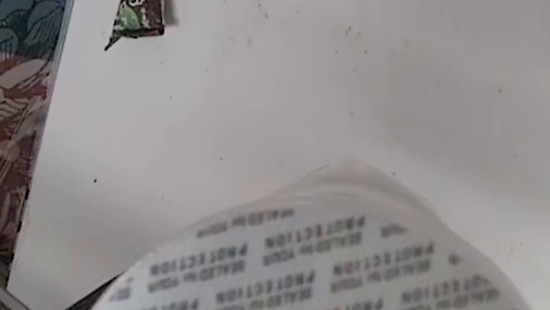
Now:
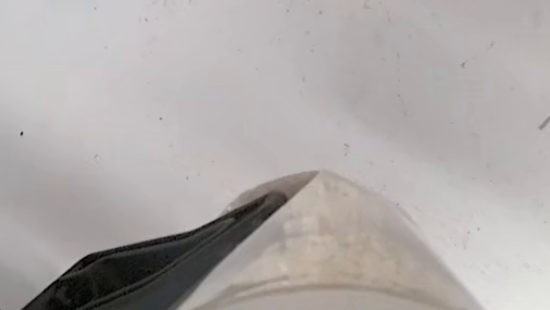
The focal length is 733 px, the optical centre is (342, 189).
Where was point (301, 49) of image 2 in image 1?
[349, 86]
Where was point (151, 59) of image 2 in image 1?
[212, 105]
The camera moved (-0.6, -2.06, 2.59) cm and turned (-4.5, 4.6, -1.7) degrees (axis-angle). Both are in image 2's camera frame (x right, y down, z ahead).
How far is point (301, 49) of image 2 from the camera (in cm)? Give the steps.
Same point in image 1: (349, 86)
Lens distortion: small, but non-square pixels can throw off triangulation
Depth ~ 42.9 cm
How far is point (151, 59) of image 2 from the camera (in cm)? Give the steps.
Same point in image 1: (212, 105)
Lens distortion: small, but non-square pixels can throw off triangulation
Depth ~ 48.5 cm
